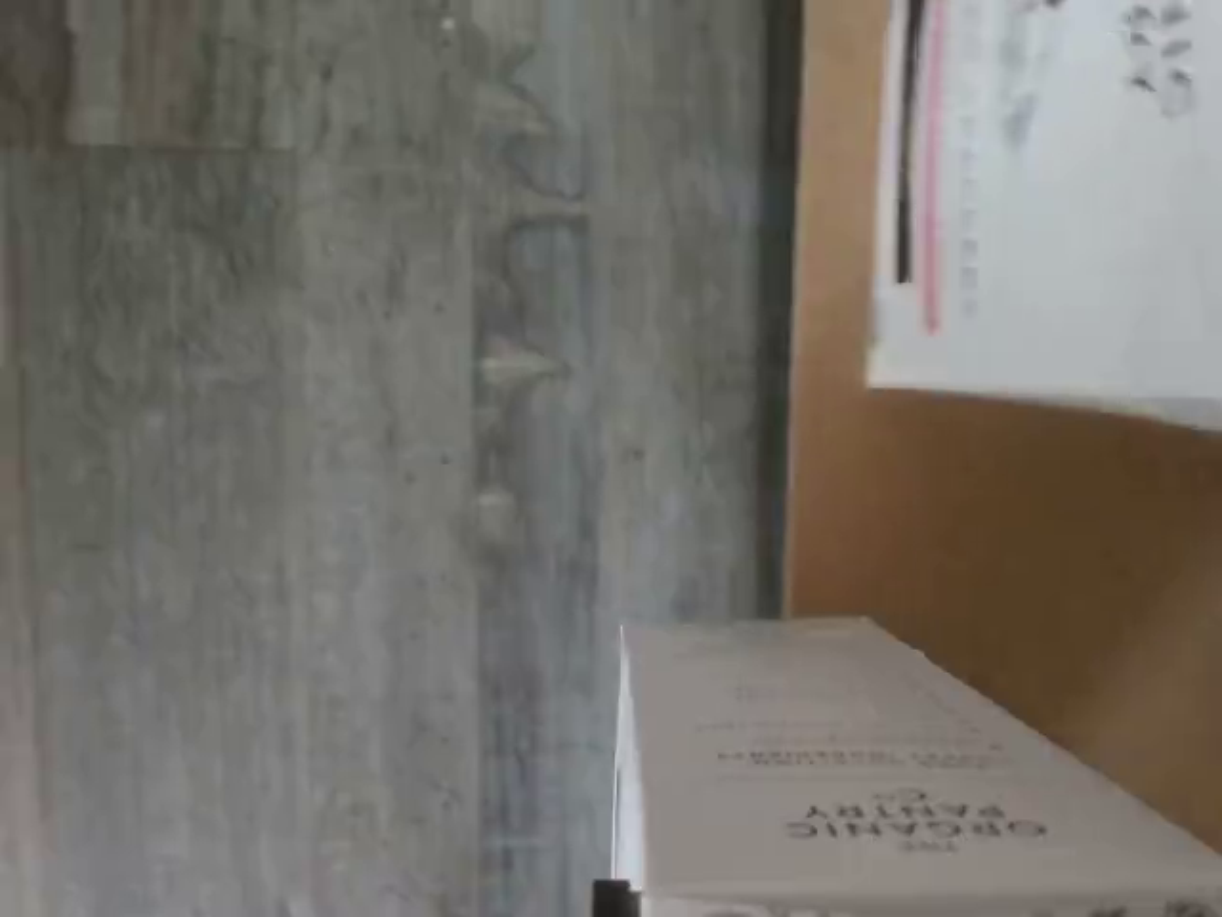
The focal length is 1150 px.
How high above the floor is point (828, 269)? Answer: approximately 6.9 cm
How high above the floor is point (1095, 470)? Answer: approximately 7.5 cm
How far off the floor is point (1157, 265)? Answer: approximately 22.9 cm
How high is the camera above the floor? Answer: approximately 38.0 cm
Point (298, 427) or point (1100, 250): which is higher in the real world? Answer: point (1100, 250)
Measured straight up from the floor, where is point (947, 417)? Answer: approximately 7.2 cm
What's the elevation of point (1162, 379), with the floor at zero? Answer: approximately 23.1 cm
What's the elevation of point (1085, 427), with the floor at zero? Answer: approximately 7.5 cm
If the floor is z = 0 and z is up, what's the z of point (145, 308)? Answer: approximately 0.0 cm
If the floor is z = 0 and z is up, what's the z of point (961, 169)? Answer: approximately 15.2 cm
